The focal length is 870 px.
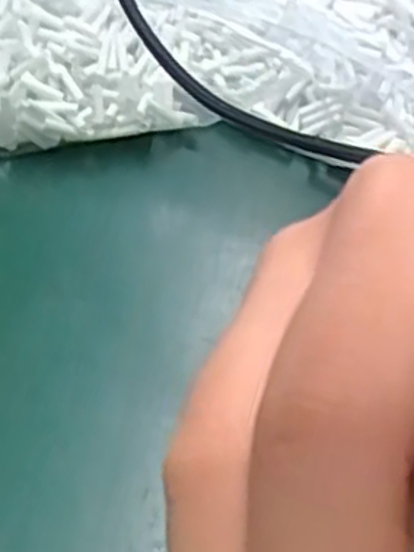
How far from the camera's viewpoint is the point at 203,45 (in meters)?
0.46

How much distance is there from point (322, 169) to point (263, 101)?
0.152ft

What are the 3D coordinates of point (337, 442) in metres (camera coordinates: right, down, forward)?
(0.013, 0.016, 0.085)

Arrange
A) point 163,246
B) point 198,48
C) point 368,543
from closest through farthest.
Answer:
1. point 368,543
2. point 163,246
3. point 198,48

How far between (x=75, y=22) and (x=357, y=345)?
15.20 inches

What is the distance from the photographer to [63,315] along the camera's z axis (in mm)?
389

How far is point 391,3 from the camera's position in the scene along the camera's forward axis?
0.46 metres

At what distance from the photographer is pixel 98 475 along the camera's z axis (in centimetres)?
34.0

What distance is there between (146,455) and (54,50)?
0.21 m

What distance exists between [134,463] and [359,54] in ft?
0.76

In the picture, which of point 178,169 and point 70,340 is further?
point 178,169

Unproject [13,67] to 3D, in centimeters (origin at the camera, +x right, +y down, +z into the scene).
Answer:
(-9.7, -10.4, 43.5)

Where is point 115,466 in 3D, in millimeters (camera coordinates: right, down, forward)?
(-36, 75, 343)

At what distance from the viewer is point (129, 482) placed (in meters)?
0.34

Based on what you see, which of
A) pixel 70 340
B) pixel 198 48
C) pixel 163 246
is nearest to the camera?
pixel 70 340

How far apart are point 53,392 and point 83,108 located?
15.3 cm

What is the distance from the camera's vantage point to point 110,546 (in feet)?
1.06

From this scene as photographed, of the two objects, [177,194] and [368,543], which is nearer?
[368,543]

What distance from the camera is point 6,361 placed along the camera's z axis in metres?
0.37

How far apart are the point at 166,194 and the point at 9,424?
0.471 feet

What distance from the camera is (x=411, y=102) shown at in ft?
1.42

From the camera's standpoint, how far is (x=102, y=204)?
16.86 inches

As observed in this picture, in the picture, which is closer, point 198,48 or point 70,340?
point 70,340
